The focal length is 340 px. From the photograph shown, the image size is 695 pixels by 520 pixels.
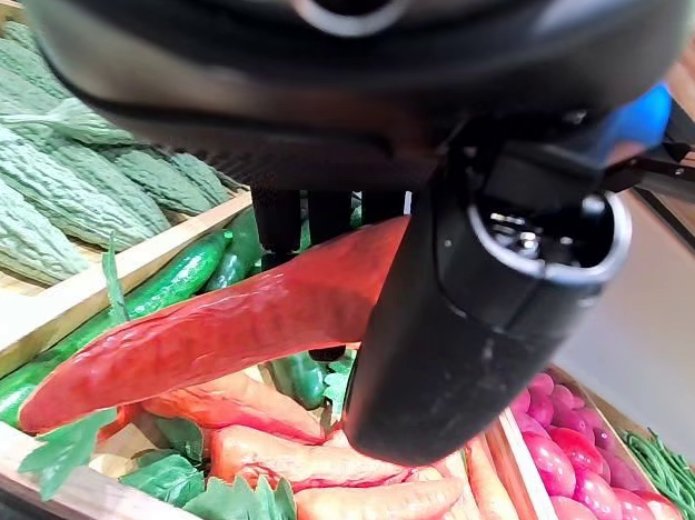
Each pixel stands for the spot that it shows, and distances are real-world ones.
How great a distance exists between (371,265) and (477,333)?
0.154ft

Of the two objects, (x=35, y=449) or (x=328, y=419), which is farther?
(x=328, y=419)

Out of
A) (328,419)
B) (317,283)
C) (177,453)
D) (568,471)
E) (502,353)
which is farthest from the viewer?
(568,471)

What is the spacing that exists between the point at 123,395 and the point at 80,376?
0.054ft

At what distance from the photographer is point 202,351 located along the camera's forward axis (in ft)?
0.35

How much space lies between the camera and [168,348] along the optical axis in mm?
110

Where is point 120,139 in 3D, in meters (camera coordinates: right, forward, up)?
(-0.201, 0.316, 0.107)

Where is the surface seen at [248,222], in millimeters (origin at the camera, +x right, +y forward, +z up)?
(-102, 359, 38)

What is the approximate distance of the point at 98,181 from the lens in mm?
285

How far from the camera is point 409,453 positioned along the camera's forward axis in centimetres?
7.7

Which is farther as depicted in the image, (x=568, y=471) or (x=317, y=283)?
(x=568, y=471)

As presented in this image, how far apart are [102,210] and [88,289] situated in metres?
0.09

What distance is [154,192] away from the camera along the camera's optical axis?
326mm

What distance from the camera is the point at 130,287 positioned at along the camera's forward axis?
0.769 ft

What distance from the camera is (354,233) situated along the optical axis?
0.348ft

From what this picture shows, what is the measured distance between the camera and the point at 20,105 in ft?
0.96

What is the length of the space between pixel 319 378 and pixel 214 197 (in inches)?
10.00

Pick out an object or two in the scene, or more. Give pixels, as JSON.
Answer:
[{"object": "long red carrot", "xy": [227, 329]}]
